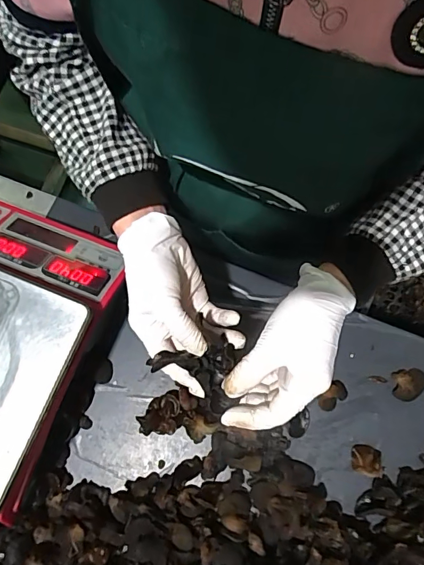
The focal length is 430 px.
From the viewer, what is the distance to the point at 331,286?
346mm

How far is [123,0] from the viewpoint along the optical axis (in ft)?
0.78

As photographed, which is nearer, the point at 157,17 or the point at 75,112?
the point at 157,17

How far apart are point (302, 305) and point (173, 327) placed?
0.365ft

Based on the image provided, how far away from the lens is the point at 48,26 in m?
0.35

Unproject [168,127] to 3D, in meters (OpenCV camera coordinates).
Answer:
(-0.030, -0.106, 0.298)

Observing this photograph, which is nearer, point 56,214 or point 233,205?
point 233,205

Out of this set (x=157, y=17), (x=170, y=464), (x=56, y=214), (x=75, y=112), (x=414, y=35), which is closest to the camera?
(x=414, y=35)

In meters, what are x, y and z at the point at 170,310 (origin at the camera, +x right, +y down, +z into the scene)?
(-0.035, 0.024, 0.362)

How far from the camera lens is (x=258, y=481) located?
468 mm

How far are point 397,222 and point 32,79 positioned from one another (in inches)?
13.24

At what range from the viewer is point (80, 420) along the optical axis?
1.645 ft

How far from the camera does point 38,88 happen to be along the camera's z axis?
1.249 ft

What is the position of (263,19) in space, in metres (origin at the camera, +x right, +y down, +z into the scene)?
(0.025, -0.129, 0.215)

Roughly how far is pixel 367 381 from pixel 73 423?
34.8 cm

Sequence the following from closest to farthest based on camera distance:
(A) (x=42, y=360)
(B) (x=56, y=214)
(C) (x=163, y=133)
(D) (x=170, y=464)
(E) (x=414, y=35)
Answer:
(E) (x=414, y=35), (C) (x=163, y=133), (A) (x=42, y=360), (D) (x=170, y=464), (B) (x=56, y=214)

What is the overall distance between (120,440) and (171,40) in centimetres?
41.6

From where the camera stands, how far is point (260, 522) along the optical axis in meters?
0.46

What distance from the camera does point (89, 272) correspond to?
48.9 cm

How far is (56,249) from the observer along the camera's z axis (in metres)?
0.50

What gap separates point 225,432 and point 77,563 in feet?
0.66

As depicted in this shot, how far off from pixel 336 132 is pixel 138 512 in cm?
40.7
